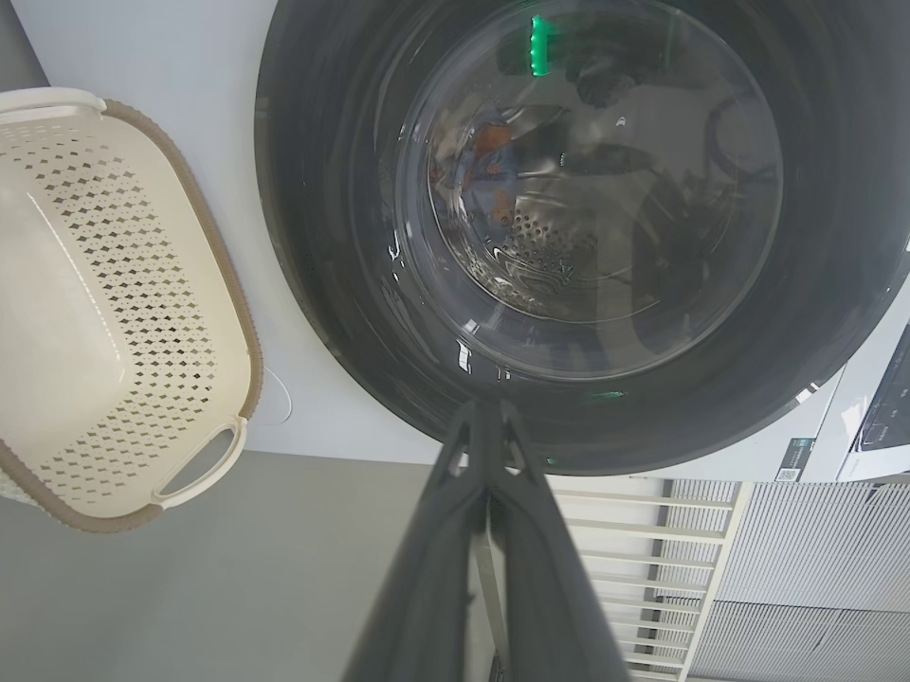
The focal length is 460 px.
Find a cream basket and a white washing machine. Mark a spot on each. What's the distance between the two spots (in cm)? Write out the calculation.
Cream basket: at (76, 349), depth ≈ 42.0 cm
White washing machine: at (484, 148), depth ≈ 35.6 cm
Offset in the image plane ≈ 41.7 cm
Depth offset = 42.0 - 35.6 = 6.4 cm
Total distance = sqrt(offset in the image plane^2 + depth offset^2) = sqrt(41.7^2 + 6.4^2) = 42.2 cm
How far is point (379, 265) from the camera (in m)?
0.376
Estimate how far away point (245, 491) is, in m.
0.619
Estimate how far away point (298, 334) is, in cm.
46.3
